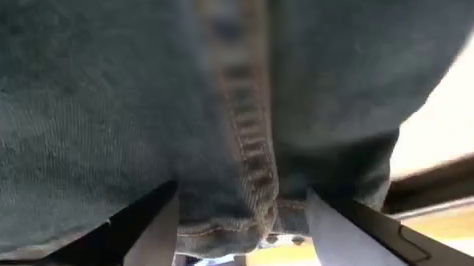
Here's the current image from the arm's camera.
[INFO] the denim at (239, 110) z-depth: 0.079 m
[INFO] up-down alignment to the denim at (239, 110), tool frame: Up 0.035 m
